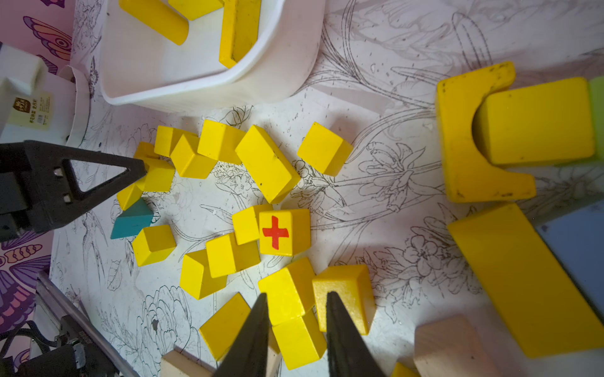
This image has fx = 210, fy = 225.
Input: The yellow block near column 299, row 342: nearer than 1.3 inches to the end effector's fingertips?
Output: no
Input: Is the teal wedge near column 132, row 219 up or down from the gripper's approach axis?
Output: down
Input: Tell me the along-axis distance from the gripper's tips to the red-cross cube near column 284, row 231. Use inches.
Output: 2.2
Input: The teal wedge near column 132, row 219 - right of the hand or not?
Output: no
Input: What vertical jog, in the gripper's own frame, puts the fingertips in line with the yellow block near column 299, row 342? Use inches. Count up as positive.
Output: -3.0
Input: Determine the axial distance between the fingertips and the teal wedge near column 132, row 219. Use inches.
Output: 6.0
